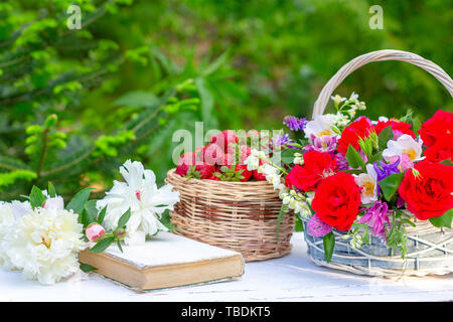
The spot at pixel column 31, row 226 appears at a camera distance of 98.7 cm.
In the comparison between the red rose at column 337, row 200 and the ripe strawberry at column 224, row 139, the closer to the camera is the red rose.
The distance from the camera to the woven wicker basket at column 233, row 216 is 109.6 cm.
